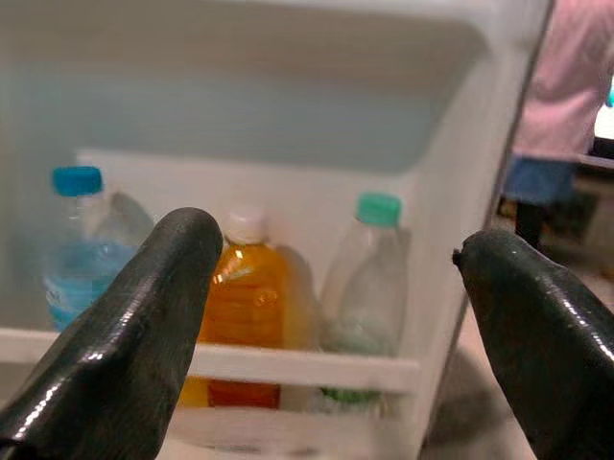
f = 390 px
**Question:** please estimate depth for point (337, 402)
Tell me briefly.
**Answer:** Maybe 27.6 cm.

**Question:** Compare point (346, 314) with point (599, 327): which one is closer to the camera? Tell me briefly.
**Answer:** Point (599, 327) is the nearer one.

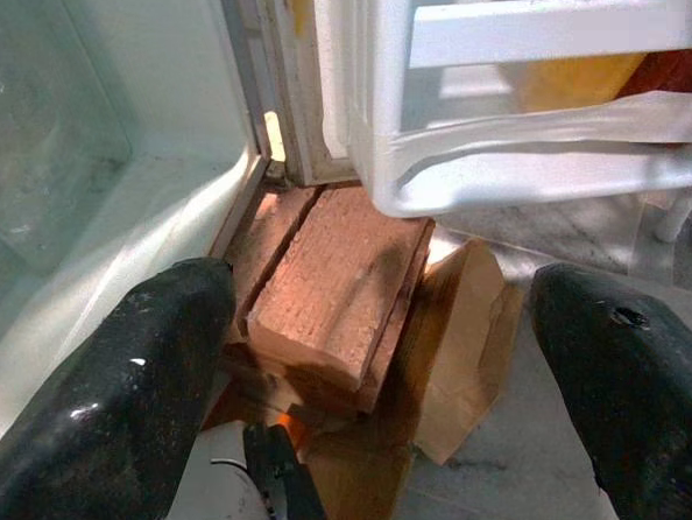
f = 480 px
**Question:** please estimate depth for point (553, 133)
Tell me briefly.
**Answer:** Maybe 25.0 cm.

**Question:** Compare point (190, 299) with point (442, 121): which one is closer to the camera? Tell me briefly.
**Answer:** Point (190, 299) is the nearer one.

